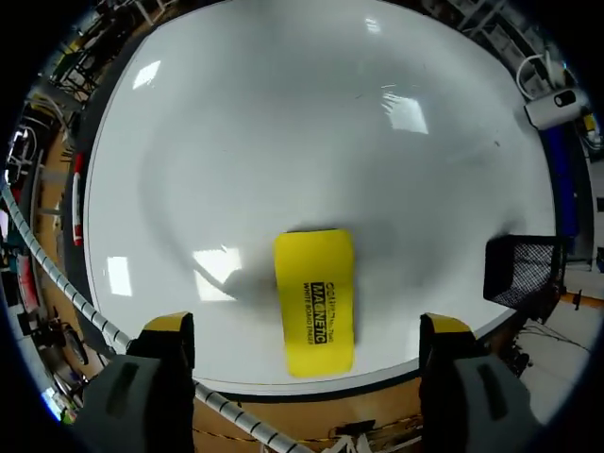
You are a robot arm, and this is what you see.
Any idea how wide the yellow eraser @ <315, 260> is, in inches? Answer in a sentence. The yellow eraser @ <315, 260> is roughly 1.8in across.
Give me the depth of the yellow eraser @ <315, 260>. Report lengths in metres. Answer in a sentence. The yellow eraser @ <315, 260> has a depth from the camera of 0.123m.
